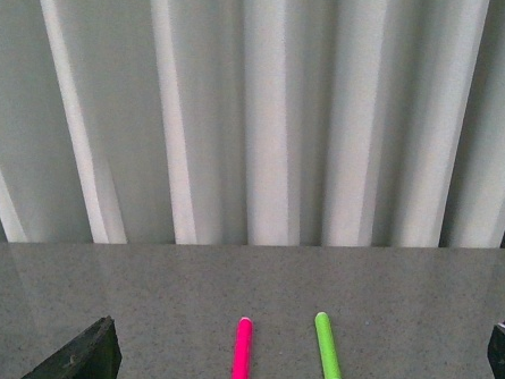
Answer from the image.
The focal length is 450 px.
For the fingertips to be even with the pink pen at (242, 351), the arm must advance 25.5 centimetres.
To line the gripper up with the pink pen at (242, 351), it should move 2.6 centimetres left and 26.0 centimetres down.
